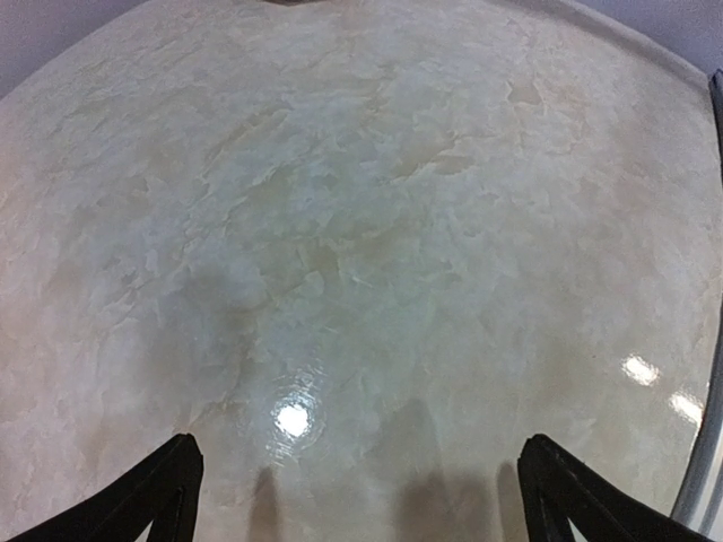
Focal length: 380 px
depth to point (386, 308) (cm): 17
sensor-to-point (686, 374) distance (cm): 15
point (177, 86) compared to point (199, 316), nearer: point (199, 316)
